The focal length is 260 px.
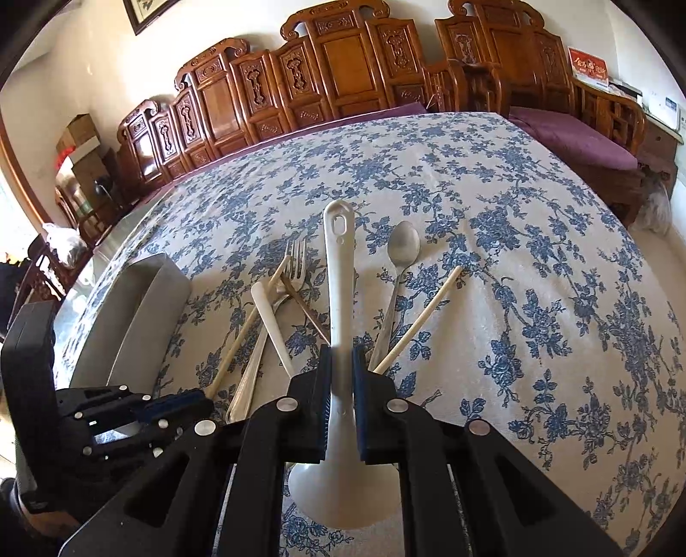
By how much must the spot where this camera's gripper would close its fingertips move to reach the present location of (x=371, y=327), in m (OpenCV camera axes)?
(0.021, -0.008, 0.063)

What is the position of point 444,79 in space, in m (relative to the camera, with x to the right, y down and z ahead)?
(0.322, -0.655, 0.583)

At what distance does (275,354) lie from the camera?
7.82 inches

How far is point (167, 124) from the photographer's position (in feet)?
3.72

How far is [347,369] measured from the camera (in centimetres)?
11.2

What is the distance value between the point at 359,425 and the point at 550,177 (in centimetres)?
38.8

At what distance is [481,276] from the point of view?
192 millimetres

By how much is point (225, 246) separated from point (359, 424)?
315mm

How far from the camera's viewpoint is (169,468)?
4.6 centimetres

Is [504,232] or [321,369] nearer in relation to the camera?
[321,369]

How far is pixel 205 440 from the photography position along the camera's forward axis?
5.8cm

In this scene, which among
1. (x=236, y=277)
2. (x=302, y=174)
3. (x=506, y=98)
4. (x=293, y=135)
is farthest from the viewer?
(x=293, y=135)

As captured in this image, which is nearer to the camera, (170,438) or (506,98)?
(170,438)

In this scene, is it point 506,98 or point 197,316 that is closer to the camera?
point 197,316

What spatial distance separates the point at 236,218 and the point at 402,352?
31.5 centimetres

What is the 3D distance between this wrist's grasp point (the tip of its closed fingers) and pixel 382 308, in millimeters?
80

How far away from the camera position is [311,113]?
1059 mm

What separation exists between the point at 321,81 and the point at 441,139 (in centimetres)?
94.6

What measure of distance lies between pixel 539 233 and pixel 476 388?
171mm

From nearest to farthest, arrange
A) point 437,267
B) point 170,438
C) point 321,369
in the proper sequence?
point 321,369
point 170,438
point 437,267

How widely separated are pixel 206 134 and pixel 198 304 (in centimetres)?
141.5

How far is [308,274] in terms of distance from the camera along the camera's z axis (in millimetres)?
247

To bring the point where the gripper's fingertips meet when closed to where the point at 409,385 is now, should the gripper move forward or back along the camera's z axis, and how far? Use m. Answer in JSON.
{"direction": "forward", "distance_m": 0.027}

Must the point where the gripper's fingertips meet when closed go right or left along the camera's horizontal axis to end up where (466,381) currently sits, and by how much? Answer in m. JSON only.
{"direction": "right", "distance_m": 0.078}

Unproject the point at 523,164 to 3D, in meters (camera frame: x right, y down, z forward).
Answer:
(0.265, -0.181, 0.286)

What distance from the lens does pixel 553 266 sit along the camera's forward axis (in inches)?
6.92

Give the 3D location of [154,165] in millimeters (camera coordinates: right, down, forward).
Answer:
(-1271, -842, 1320)
